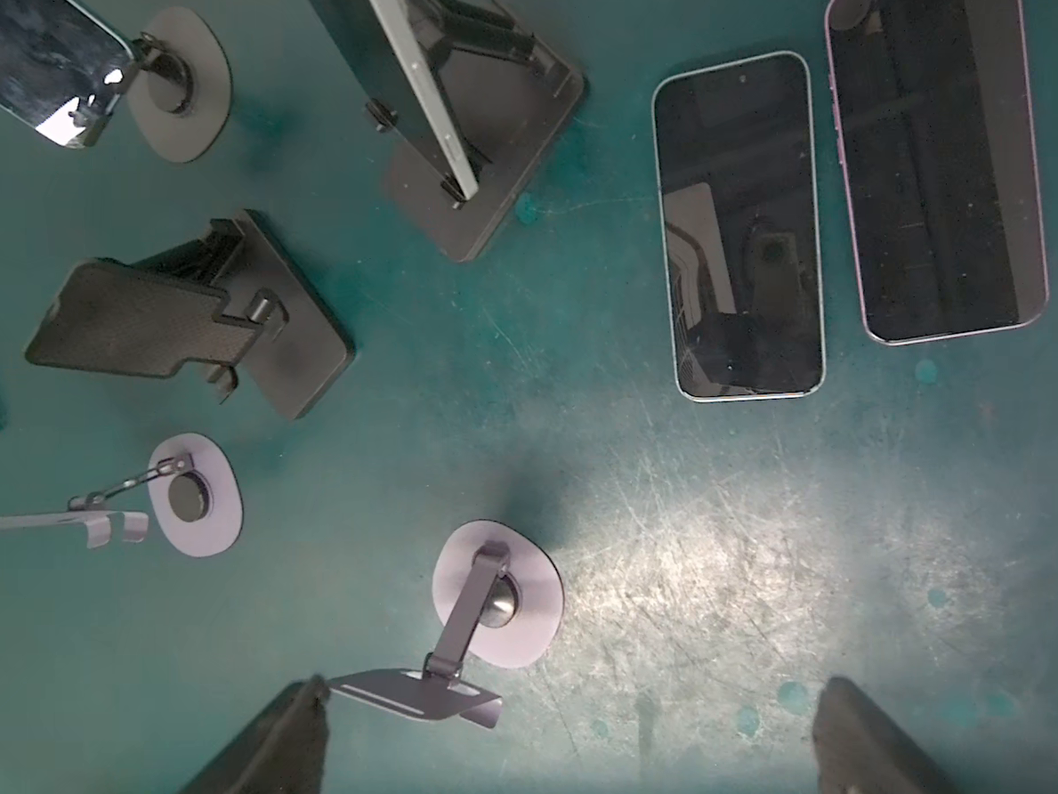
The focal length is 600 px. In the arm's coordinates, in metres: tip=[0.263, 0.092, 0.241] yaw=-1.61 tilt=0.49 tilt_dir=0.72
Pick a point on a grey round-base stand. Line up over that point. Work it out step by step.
Grey round-base stand: at (175, 90)
Spot straight below the gripper: (715, 424)
Offset right in the picture ≈ -0.335 m
Offset up in the picture ≈ 0.181 m
Picture right, in the arm's axes = (cos(yaw), sin(yaw)) = (cos(-1.61), sin(-1.61)) = (-0.039, -0.999)
Picture up, in the arm's axes = (-sin(yaw), cos(yaw)) = (0.999, -0.039)
Move = offset right · picture right + offset up · picture up = -0.335 · (-0.039, -0.999) + 0.181 · (0.999, -0.039) = (0.194, 0.328) m
New position = tip + move = (0.263, 0.092) + (0.194, 0.328) = (0.457, 0.420) m
Length of the move = √(0.194² + 0.328²) = 0.381 m
Lined up already (within 0.02 m)? 0.381 ≥ 0.02, so no
